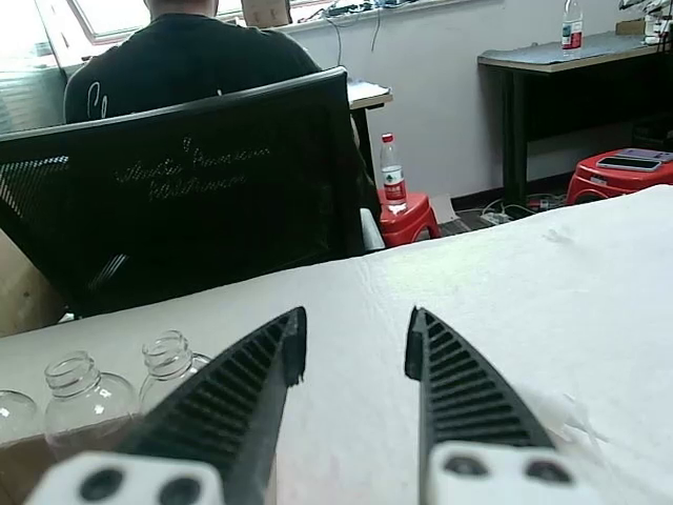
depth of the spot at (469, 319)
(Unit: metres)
0.404 metres
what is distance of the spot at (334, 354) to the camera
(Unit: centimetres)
39.5 centimetres
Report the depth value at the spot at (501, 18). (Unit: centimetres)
192.5 centimetres
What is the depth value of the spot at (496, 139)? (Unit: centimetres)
211.5 centimetres
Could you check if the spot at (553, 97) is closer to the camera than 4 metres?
yes
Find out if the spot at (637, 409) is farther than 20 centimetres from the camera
yes
